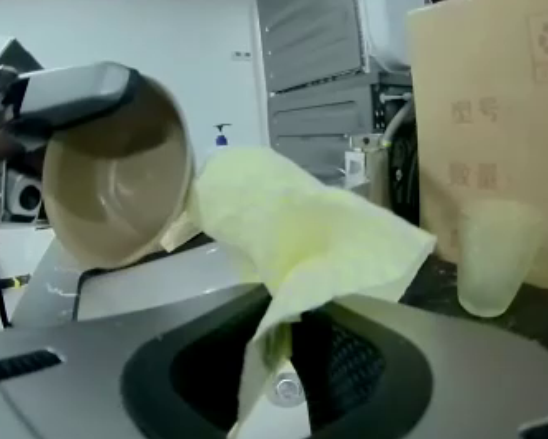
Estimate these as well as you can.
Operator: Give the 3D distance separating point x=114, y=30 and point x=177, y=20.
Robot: 0.59 metres
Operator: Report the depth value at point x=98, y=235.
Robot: 0.15 metres
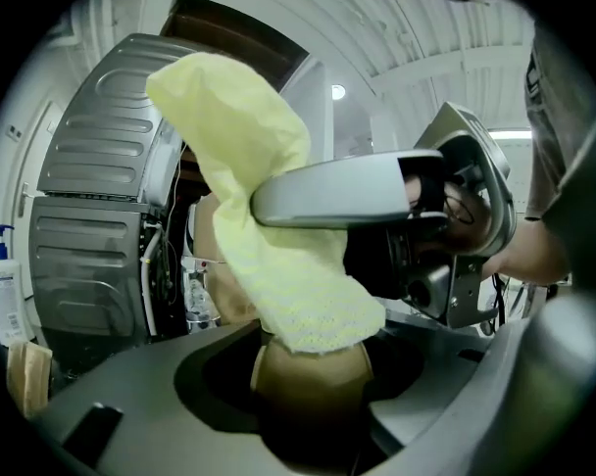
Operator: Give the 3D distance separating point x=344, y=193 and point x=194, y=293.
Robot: 0.26 metres
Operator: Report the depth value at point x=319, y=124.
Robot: 0.88 metres
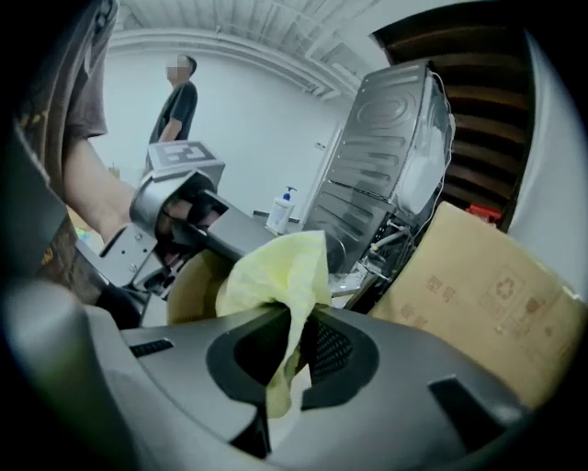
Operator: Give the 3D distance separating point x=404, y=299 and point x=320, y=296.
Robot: 0.24 metres
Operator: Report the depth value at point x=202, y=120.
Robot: 1.38 metres
